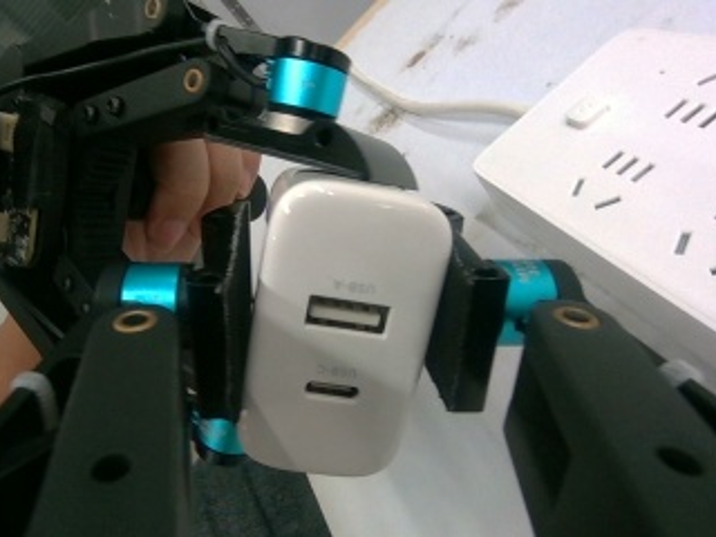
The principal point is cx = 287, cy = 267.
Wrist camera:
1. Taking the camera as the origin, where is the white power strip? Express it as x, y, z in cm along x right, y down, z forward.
[11.6, -3.4, 16.8]
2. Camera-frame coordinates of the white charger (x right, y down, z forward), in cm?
[1.3, -0.5, 8.7]
